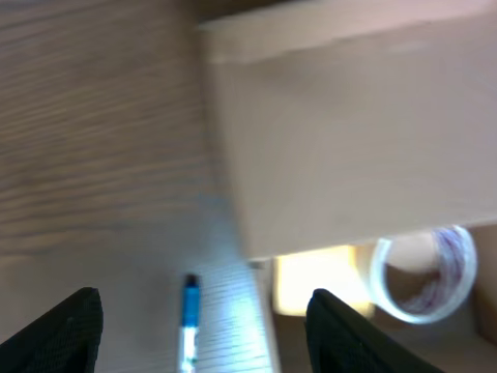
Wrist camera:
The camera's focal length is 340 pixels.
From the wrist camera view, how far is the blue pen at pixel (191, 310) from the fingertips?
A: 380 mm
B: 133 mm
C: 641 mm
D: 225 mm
D
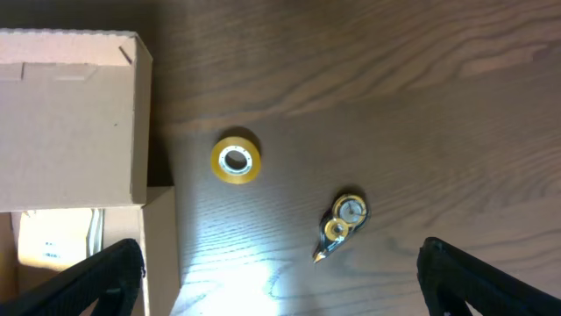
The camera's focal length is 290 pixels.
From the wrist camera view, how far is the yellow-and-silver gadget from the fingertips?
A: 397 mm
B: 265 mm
B
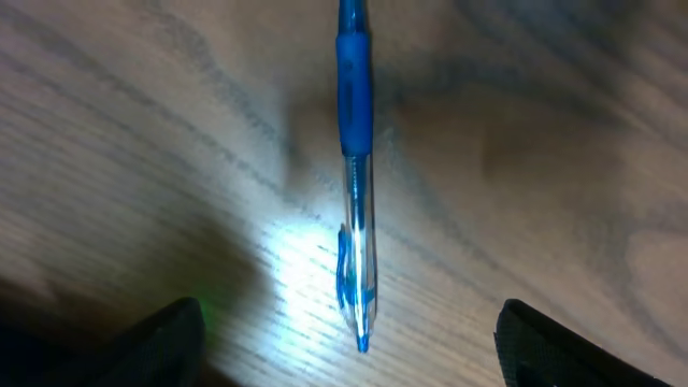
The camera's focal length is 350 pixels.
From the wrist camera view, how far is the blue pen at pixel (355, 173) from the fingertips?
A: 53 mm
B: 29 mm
A
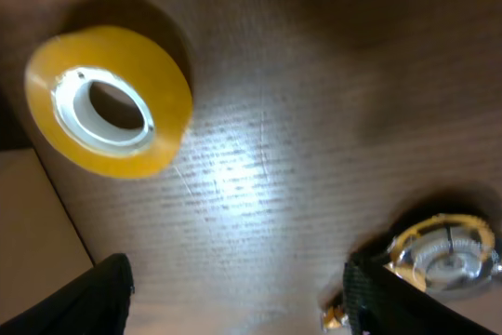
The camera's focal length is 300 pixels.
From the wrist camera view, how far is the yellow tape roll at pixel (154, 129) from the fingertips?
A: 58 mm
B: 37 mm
A
